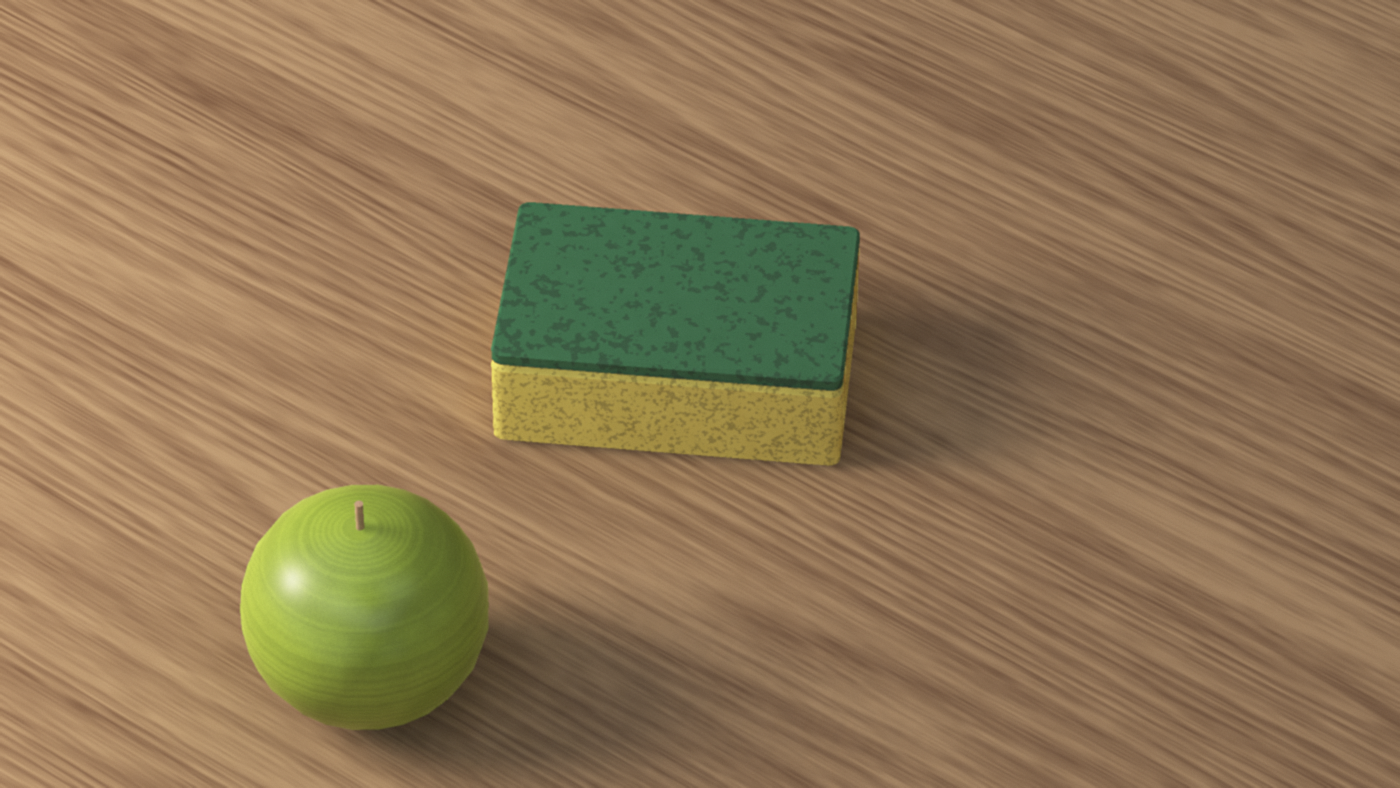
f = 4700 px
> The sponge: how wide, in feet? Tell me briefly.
About 0.3 ft.
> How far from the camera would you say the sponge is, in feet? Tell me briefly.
4.9 ft from the camera.
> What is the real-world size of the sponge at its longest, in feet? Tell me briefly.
About 0.4 ft.
